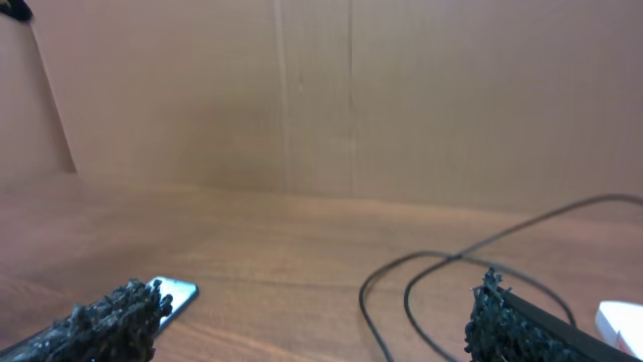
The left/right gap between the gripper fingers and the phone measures 17.5 centimetres to the left.
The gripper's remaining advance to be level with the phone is 24.9 centimetres.
